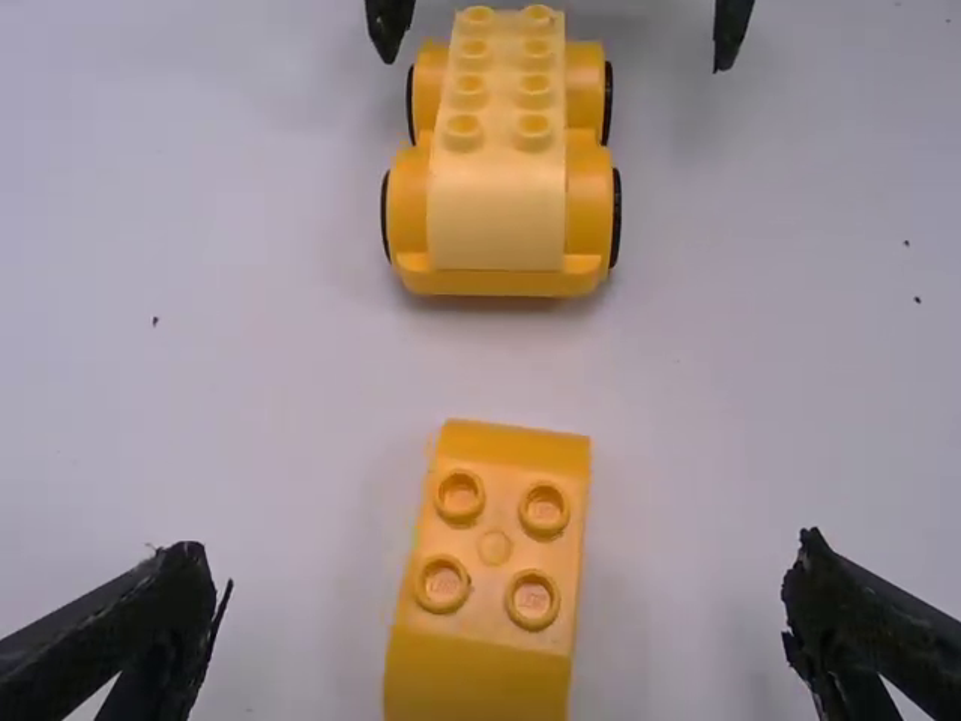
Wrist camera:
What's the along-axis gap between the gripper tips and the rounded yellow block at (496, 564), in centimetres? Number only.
0.6
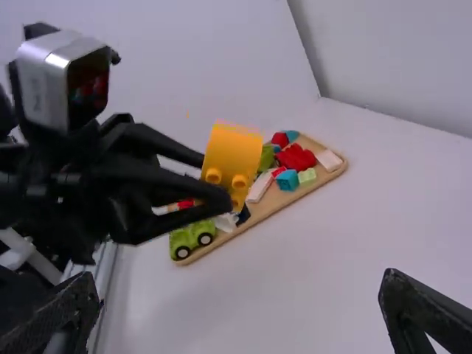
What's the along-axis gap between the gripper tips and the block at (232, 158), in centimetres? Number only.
9.0
